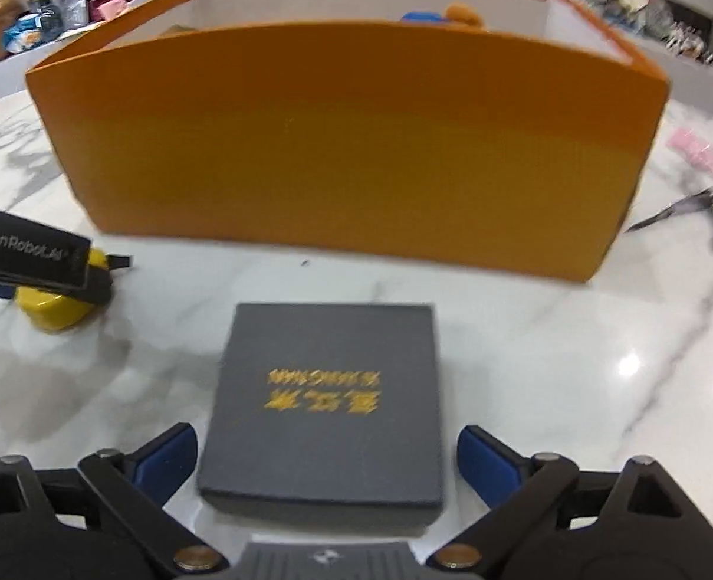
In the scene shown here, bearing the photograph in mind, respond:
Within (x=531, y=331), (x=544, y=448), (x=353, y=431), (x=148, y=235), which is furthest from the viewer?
(x=148, y=235)

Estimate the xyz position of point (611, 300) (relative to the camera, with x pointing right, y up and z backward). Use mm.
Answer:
(120, -3, -182)

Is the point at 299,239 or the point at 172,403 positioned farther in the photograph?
the point at 299,239

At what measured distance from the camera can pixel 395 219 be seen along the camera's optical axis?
18.9 centimetres

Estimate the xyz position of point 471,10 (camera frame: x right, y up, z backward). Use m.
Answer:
(0.080, 0.188, -0.245)

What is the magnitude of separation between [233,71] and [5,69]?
214.8 centimetres

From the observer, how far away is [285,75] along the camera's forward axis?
5.83 inches

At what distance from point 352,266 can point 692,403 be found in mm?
167

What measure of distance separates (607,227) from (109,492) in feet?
0.65

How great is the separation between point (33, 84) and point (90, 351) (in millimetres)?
143

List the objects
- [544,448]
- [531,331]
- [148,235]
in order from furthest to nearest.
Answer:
[148,235] → [531,331] → [544,448]

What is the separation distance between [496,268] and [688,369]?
0.10 metres

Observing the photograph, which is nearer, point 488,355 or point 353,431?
point 353,431

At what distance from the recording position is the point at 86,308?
0.18m

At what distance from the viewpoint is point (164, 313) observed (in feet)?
0.60

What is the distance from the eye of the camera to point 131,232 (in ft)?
0.73

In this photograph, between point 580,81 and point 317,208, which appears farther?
point 317,208

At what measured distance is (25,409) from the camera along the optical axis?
0.15m

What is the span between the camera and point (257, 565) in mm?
50

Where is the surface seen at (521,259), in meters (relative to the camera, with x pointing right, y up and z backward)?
(0.075, 0.014, -0.189)

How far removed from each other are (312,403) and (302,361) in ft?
0.05

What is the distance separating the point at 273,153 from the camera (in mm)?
175

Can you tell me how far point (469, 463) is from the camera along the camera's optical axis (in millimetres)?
112
